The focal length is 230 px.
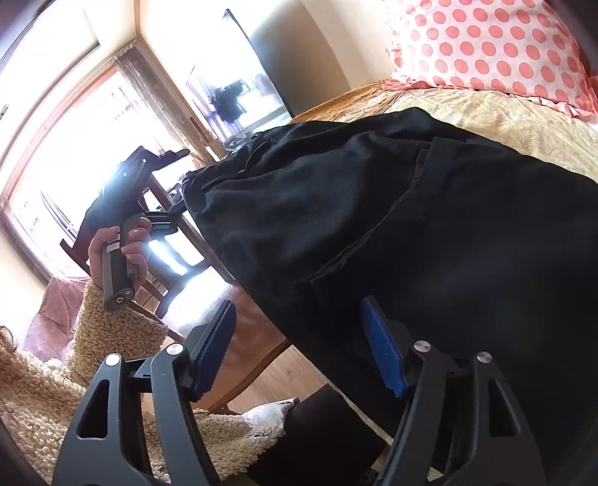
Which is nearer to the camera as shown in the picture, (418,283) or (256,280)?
(418,283)

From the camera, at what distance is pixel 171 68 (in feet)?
6.990

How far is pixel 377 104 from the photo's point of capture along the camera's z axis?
1.204ft

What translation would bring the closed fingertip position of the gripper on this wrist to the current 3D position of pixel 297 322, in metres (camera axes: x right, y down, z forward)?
(-0.002, 0.009, 0.001)

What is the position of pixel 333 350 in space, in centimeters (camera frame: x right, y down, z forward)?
(1.9, 5.8, 11.4)

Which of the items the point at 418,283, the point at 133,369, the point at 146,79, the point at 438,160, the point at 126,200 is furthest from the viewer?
the point at 146,79

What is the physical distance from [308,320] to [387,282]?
0.051m

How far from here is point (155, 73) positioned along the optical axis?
6.907ft

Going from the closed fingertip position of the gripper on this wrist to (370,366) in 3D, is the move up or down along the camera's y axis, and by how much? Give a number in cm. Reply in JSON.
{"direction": "down", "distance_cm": 2.4}

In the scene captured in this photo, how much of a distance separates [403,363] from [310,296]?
7.1 cm

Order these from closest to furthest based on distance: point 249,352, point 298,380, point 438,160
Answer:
1. point 438,160
2. point 249,352
3. point 298,380

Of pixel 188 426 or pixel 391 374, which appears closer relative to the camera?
pixel 188 426

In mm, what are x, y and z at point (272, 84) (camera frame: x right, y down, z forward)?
(-102, -625, 748)

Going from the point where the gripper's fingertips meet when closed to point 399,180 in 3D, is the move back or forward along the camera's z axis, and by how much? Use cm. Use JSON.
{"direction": "forward", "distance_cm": 4.0}

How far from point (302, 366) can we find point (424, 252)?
0.986 meters

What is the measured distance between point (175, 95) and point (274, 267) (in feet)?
11.607

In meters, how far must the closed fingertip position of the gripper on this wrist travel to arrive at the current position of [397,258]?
0.065

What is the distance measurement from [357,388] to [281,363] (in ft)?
3.413

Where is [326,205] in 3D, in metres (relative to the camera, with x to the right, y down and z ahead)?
(0.021, -0.030, 0.173)

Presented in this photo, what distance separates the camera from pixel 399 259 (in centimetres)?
13.0

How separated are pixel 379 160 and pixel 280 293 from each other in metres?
0.137

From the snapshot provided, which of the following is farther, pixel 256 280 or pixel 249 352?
pixel 249 352

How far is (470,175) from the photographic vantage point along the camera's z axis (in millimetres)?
135

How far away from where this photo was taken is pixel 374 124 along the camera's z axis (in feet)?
0.733

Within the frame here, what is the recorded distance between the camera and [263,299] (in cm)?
14.7

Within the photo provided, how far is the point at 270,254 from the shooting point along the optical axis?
0.161m

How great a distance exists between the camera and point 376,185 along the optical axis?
0.555 feet
